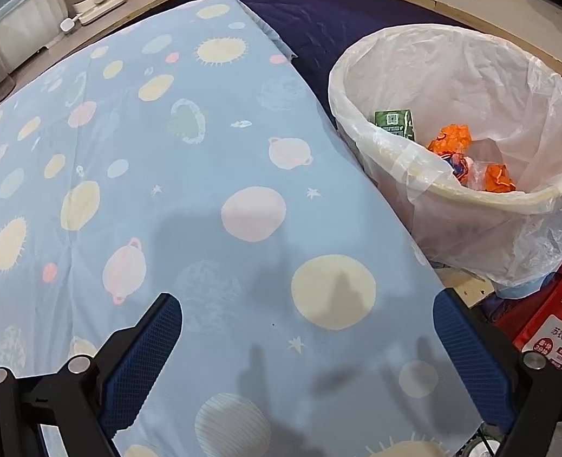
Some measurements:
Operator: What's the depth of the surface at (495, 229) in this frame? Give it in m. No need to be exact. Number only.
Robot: 0.21
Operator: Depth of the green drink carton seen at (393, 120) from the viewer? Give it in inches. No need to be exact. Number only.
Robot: 14
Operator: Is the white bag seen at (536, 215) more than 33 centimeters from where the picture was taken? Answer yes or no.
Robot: no
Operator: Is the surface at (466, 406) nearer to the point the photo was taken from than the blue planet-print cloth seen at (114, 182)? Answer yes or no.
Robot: yes
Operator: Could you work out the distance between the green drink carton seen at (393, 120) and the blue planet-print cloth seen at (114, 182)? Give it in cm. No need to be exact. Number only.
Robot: 30
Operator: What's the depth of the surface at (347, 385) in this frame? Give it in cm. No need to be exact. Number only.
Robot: 18
